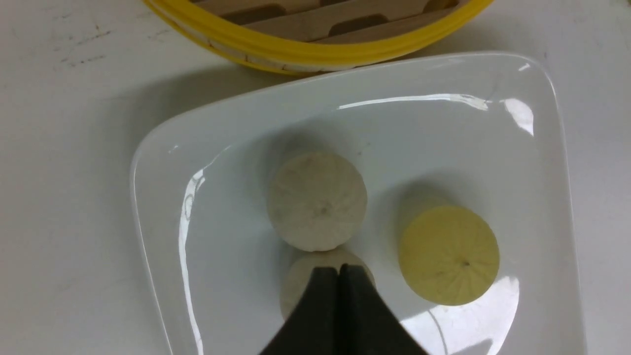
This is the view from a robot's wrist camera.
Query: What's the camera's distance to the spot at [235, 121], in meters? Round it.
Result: approximately 0.23 m
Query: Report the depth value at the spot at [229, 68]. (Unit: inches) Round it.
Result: approximately 10 in
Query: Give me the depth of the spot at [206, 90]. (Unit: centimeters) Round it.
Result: approximately 24 cm
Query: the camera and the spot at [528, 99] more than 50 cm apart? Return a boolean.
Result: false
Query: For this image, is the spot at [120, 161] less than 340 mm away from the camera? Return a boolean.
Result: true
